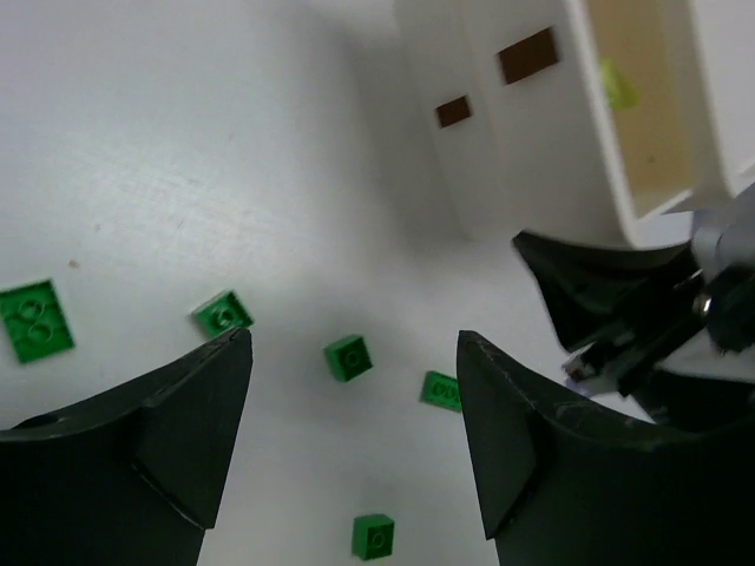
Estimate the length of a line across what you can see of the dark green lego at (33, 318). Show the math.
Actual size ~ 4.5 cm
Edge pixels: (22, 288), (47, 355)
Size in the image = sqrt((47 - 22)**2 + (355 - 288)**2) = 72 px
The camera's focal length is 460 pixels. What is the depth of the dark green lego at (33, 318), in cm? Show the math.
Depth = focal length * actual size / size in the image = 460 * 4.5 / 72 = 28.8 cm
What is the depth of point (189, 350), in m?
0.357
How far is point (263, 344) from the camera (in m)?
0.389
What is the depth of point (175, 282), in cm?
35.2
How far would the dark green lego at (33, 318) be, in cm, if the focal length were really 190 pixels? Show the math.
Depth = focal length * actual size / size in the image = 190 * 4.5 / 72 = 11.9 cm
